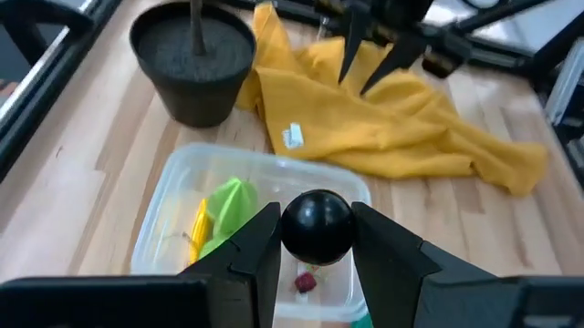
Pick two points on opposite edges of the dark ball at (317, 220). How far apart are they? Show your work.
True size ~ 2.5 cm
Endpoints: (317, 189), (317, 264)
Size in pixels = 264 - 189 = 75 px
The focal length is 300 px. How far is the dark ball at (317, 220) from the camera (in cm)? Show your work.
Depth = focal length * true size / size in pixels = 300 * 2.5 / 75 = 10.0 cm
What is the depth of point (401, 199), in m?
0.36
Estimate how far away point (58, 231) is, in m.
0.27
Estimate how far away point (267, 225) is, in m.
0.08
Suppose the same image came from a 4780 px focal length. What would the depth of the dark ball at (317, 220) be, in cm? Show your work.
Depth = focal length * true size / size in pixels = 4780 * 2.5 / 75 = 159.3 cm
